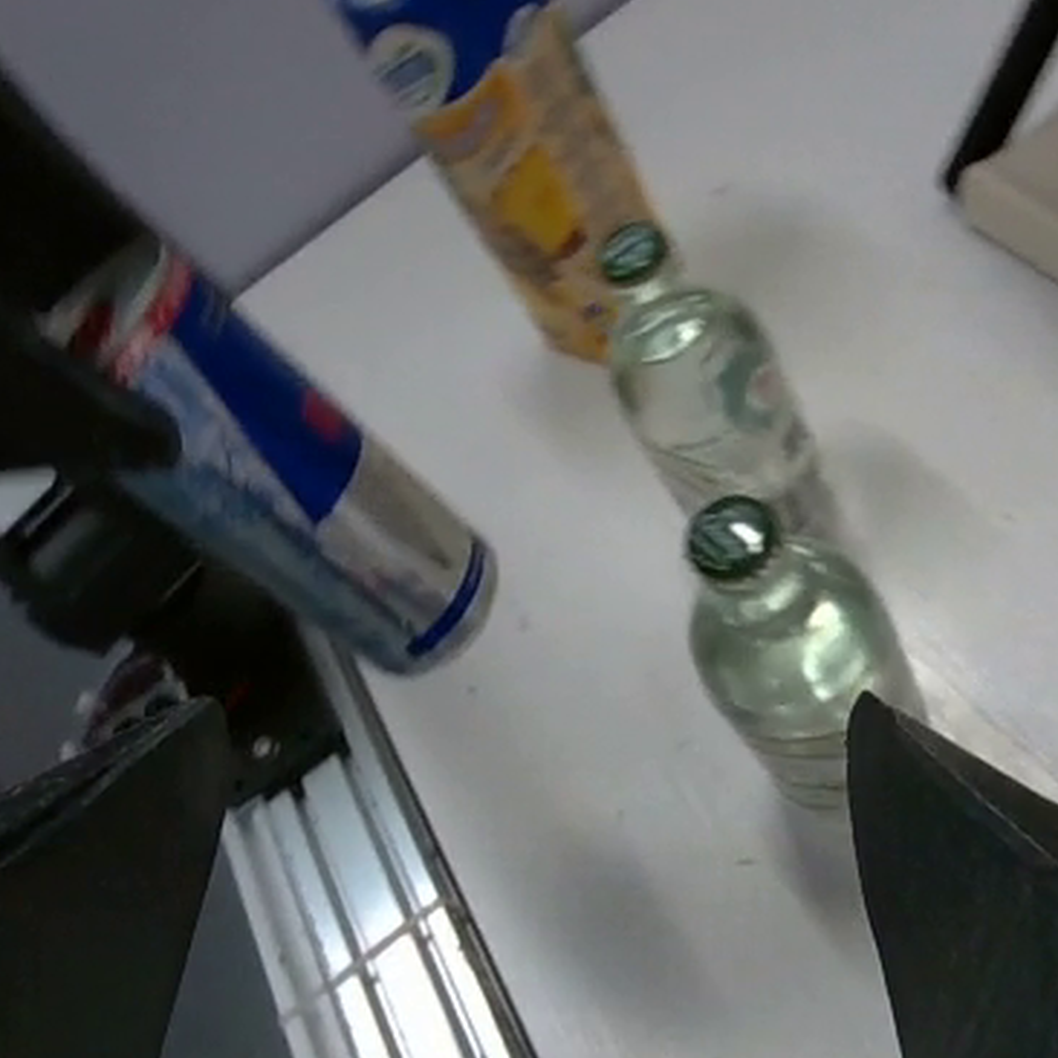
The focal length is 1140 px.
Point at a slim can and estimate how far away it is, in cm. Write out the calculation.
Position in the image: (281, 489)
Opposite edges: (73, 293), (452, 654)
Size in pixels = √((452 - 73)² + (654 - 293)²) = 523 px
True size ≈ 13.9 cm
Distance = focal length · true size / size in pixels = 1140 · 13.9 / 523 = 30.3 cm
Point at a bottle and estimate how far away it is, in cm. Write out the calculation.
Position in the image: (790, 625)
Opposite edges: (715, 701), (868, 582)
Size in pixels = √((868 - 715)² + (701 - 582)²) = 194 px
True size ≈ 6.0 cm
Distance = focal length · true size / size in pixels = 1140 · 6.0 / 194 = 35.3 cm
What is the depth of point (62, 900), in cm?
10.2
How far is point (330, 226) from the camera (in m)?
0.80
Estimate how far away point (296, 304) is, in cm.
76.4
